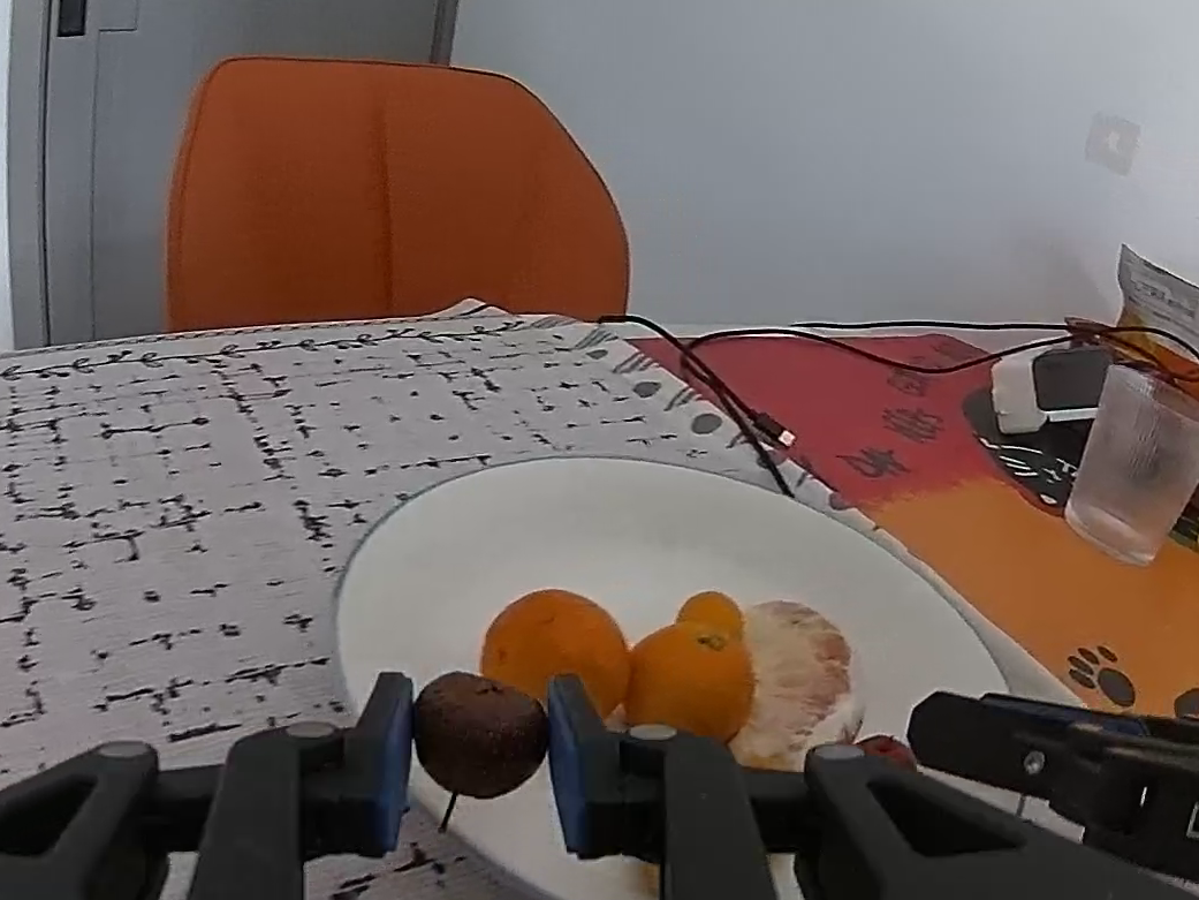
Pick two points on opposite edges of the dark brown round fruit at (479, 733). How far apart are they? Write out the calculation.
True size ≈ 1.9 cm
Endpoints: (464, 794), (493, 680)
Apparent size = √((493 − 464)² + (794 − 680)²) = 118 px
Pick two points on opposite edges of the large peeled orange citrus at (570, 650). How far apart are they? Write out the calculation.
True size ≈ 3.9 cm
Endpoints: (488, 631), (628, 664)
Apparent size = √((628 − 488)² + (664 − 631)²) = 144 px
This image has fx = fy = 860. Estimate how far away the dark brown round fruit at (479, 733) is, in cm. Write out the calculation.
Distance from the camera = focal length × true size ÷ apparent size = 860 × 1.9 ÷ 118 = 13.8 cm
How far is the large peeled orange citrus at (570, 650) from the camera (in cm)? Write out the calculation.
Distance from the camera = focal length × true size ÷ apparent size = 860 × 3.9 ÷ 144 = 23.3 cm
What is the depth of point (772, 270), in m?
1.04
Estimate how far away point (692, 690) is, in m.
0.22
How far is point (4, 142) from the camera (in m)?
1.29
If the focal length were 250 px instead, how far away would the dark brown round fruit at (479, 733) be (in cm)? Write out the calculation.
Distance from the camera = focal length × true size ÷ apparent size = 250 × 1.9 ÷ 118 = 4.0 cm
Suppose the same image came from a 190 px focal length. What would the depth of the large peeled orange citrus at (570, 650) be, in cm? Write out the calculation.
Distance from the camera = focal length × true size ÷ apparent size = 190 × 3.9 ÷ 144 = 5.1 cm
